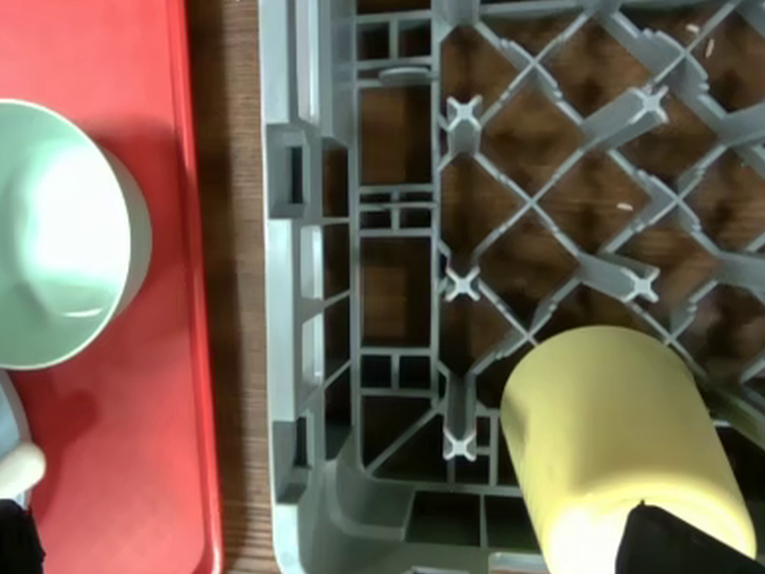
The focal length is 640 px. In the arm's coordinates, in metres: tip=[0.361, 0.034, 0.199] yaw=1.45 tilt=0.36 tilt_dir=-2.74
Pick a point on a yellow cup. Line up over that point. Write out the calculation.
Yellow cup: at (625, 464)
Where the gripper would land: (408, 324)
Gap right in the image: about 0.068 m
Gap up in the image: about -0.022 m
Image right, in the arm's axes = (cos(yaw), sin(yaw)) = (cos(1.45), sin(1.45)) = (0.121, 0.993)
Image up, in the arm's axes = (-sin(yaw), cos(yaw)) = (-0.993, 0.121)
Move = gap right * image right + gap up * image up = 0.068 * (0.121, 0.993) + (-0.022) * (-0.993, 0.121) = (0.030, 0.065) m
New position = tip + move = (0.361, 0.034) + (0.030, 0.065) = (0.391, 0.099) m
Distance to move = sqrt(0.030^2 + 0.065^2) = 0.072 m
Lined up before the move (within 0.02 m)? 0.072 >= 0.02, so no
